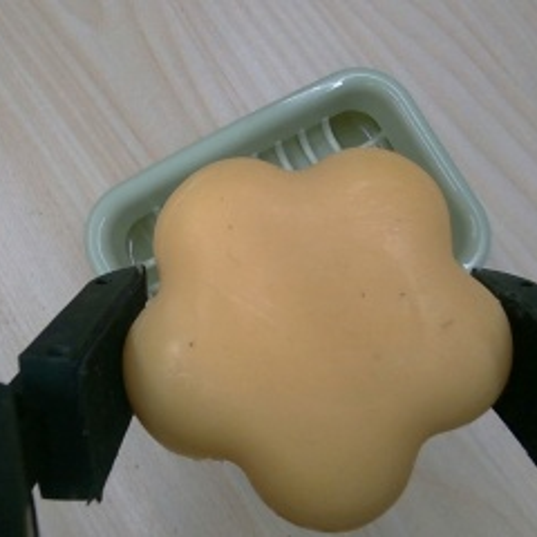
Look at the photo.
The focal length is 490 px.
How many metres is the orange flower-shaped soap from the camera along each axis? The axes are x right, y down, z forward; give signed x, y, z.
0.008, 0.011, 0.071
